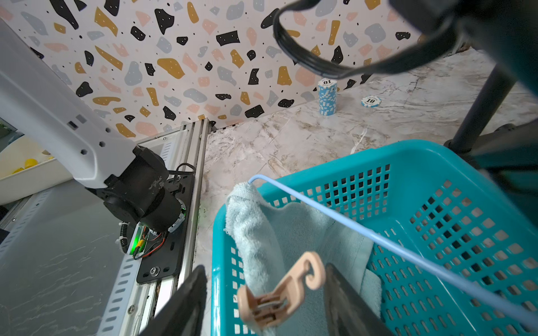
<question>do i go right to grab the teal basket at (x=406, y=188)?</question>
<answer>yes</answer>
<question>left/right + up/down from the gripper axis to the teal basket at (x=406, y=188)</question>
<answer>right 6.8 inches, then down 1.5 inches</answer>
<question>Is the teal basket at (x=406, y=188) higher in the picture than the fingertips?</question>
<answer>yes</answer>
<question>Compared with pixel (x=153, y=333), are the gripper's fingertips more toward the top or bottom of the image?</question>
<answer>top</answer>
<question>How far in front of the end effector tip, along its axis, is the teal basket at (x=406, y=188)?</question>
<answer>5.4 inches</answer>
